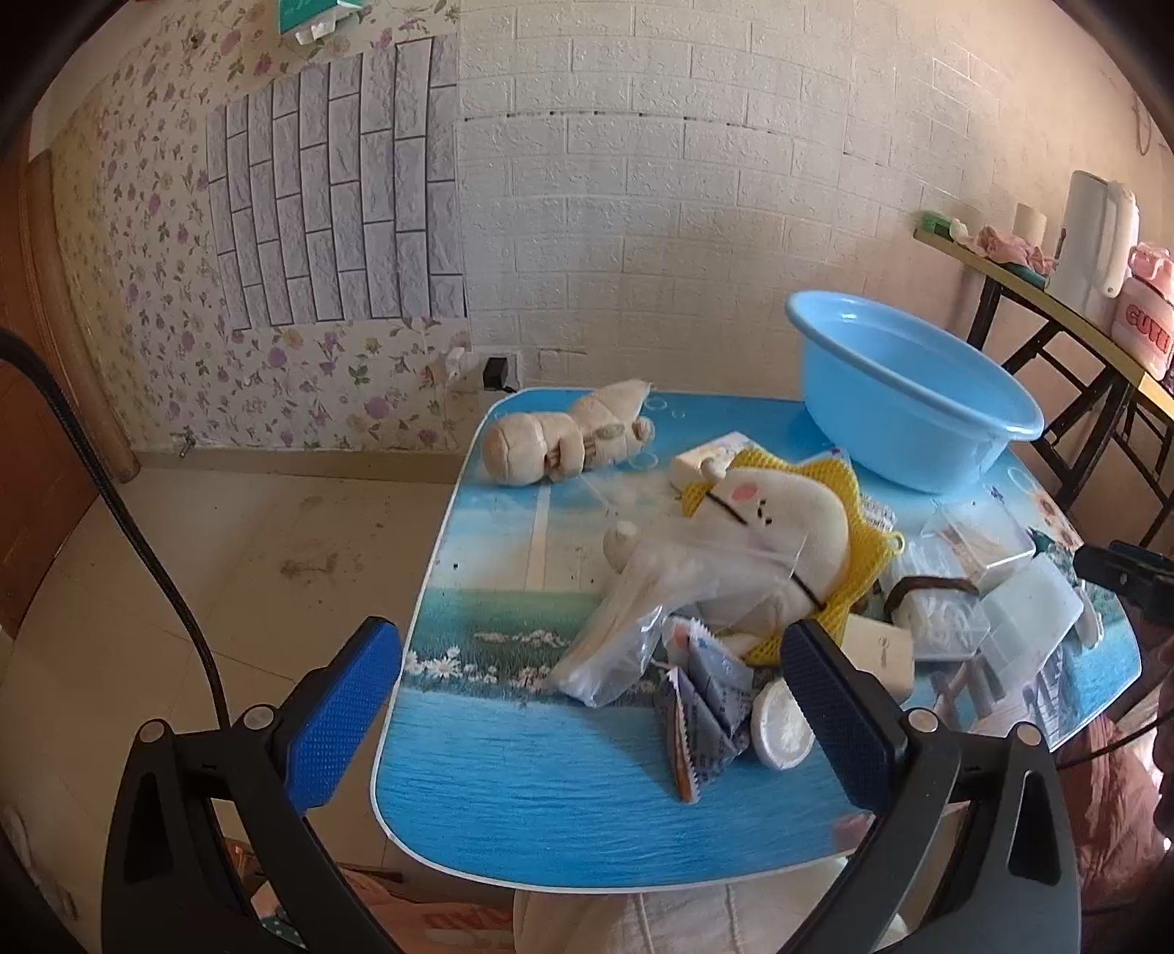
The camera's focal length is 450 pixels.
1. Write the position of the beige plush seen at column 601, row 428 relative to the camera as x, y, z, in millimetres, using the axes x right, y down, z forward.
[7, -37, 270]
